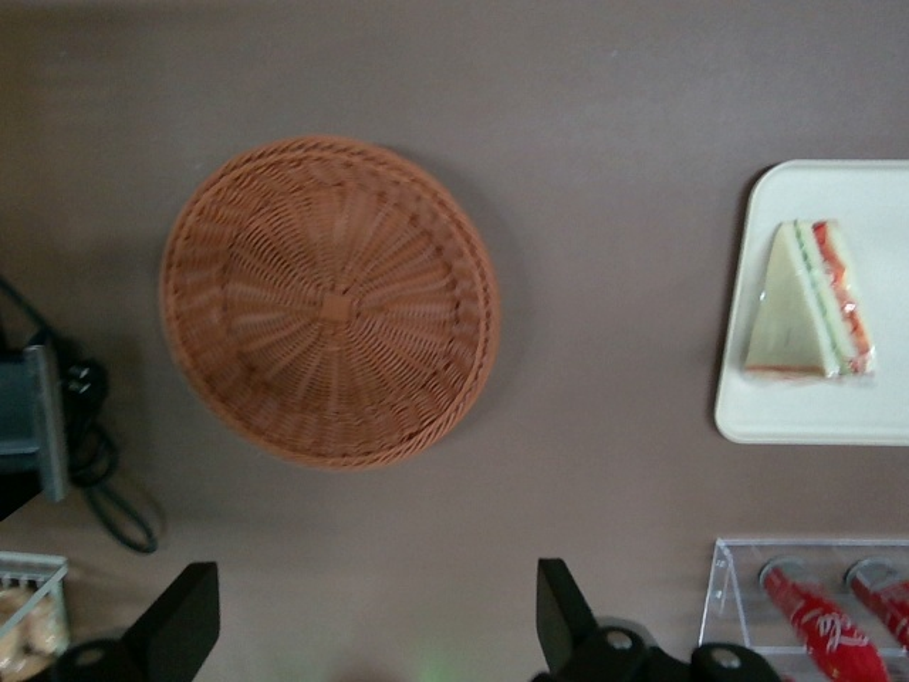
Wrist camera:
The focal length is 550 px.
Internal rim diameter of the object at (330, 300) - 273 mm
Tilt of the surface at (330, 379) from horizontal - 5 deg
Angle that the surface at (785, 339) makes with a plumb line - 6 deg
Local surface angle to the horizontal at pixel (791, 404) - 0 deg
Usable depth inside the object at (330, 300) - 46 mm
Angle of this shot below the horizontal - 73 deg
